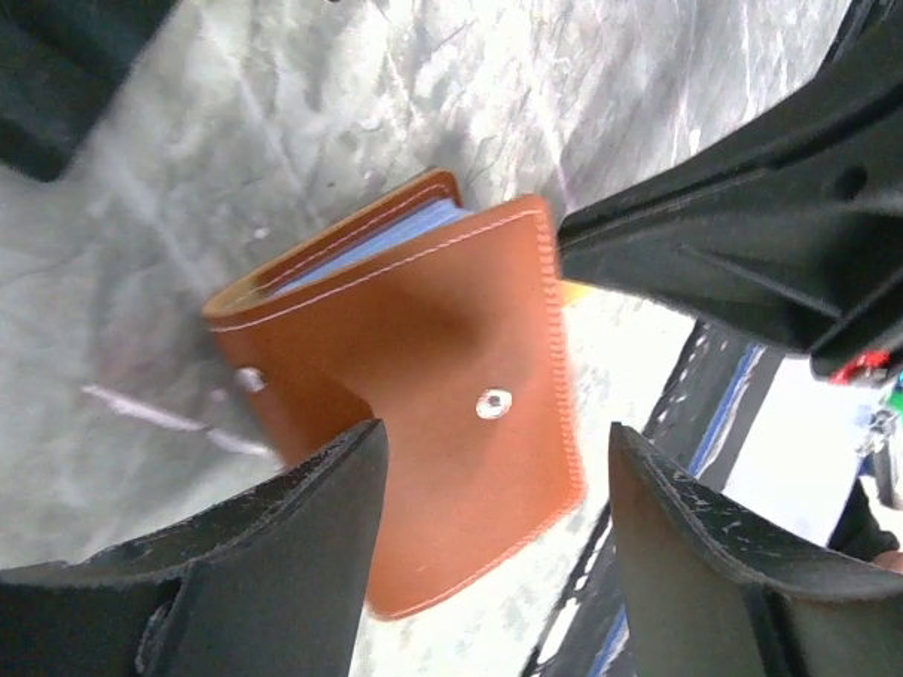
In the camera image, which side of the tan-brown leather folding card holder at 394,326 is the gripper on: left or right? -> Right
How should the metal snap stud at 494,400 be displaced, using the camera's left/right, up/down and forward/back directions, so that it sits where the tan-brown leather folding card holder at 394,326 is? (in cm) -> 2.2 centimetres to the left / 1.9 centimetres up / 2.5 centimetres back
